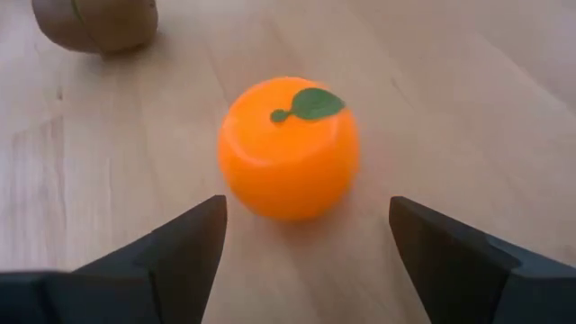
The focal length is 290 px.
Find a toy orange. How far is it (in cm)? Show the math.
Pixel: (289, 143)
Opposite edges: (288, 77), (288, 219)
Apparent size = 219 - 77 = 142 px
Physical size ≈ 4.9 cm
Distance from the camera = focal length * physical size / apparent size = 290 * 4.9 / 142 = 10.0 cm
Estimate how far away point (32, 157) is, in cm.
16.8
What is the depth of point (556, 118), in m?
0.13
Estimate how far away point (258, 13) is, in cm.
19.6
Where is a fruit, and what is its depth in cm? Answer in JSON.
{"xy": [93, 26], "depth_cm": 16.6}
